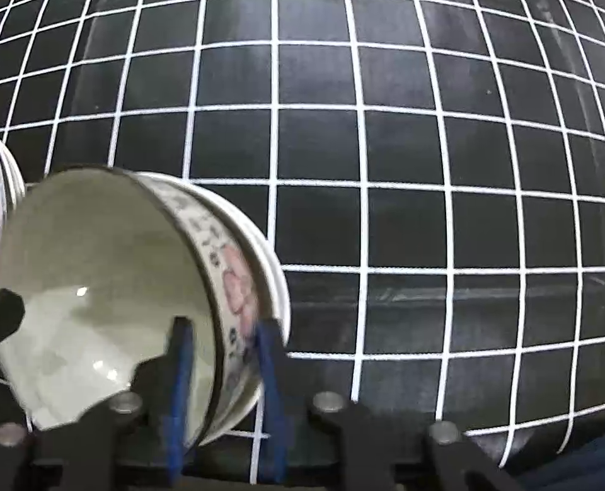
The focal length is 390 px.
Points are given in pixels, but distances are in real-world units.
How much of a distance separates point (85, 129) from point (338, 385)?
21.4cm

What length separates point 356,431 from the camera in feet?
0.254

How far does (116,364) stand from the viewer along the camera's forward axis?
0.134 meters

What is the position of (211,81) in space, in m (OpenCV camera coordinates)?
(-0.051, -0.098, 0.209)

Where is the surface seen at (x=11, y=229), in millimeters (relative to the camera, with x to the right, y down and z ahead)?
(-102, -5, 107)

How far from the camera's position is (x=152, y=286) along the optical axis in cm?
13.7

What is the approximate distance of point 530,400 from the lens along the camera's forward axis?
0.621 ft

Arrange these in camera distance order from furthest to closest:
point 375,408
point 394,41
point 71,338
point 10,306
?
point 394,41 → point 375,408 → point 71,338 → point 10,306

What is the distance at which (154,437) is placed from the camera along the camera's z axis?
2.69 inches

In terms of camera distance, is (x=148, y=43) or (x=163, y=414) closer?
(x=163, y=414)

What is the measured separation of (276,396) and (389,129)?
165 millimetres

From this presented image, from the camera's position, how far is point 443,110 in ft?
0.683

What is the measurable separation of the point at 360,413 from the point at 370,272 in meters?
0.118

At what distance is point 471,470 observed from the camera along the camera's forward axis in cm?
6.3

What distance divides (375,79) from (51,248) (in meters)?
0.192

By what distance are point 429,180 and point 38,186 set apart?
186mm

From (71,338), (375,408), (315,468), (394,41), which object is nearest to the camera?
(315,468)

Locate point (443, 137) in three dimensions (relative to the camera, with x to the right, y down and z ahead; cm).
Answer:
(8.4, -6.0, 20.6)

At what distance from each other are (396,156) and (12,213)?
0.186 meters

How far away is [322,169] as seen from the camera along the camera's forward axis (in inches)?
8.01

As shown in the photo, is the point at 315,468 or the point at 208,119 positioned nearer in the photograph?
the point at 315,468

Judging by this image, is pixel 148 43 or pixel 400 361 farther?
pixel 148 43

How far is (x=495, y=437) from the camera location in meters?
0.186
